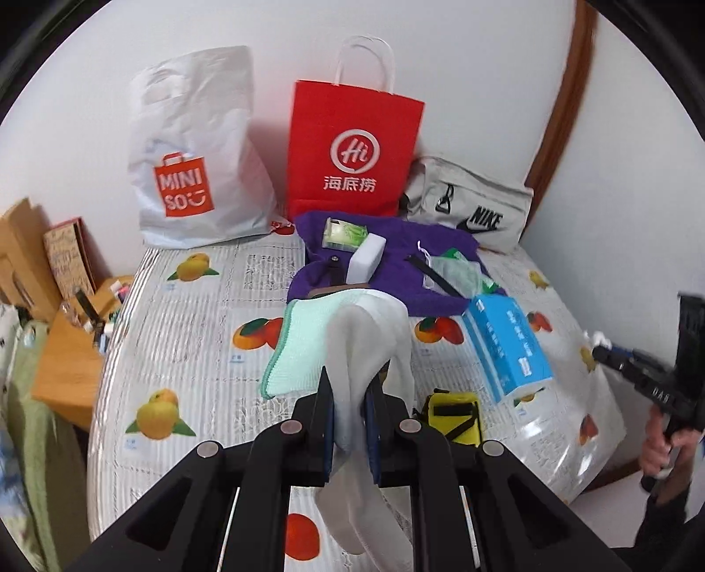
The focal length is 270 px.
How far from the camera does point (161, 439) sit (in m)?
0.21

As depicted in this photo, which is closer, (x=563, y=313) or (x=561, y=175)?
(x=563, y=313)

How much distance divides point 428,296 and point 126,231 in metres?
0.69

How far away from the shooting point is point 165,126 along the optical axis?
22.7 cm

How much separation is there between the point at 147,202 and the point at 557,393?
2.408ft

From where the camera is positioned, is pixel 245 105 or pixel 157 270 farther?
pixel 157 270

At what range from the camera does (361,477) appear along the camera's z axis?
0.331 feet

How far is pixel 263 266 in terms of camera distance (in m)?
0.41

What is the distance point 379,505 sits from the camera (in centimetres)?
9.6

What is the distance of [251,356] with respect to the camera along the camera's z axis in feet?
1.01

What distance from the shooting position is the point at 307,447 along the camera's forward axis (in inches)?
2.84

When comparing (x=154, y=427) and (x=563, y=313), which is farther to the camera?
(x=563, y=313)

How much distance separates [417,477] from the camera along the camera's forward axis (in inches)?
2.21

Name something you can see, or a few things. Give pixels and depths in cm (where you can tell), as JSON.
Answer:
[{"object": "mint green cloth", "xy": [299, 352]}, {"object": "white sock", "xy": [370, 339], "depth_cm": 11.4}, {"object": "yellow pouch", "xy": [454, 418], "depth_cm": 28.0}]

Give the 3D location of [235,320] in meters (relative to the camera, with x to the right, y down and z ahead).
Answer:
(-0.148, 0.019, 0.337)

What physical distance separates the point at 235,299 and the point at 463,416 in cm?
33.4

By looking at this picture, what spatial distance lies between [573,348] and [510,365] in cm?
29.1

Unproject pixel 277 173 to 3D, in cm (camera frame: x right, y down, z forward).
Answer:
(-14.7, -27.6, 50.4)
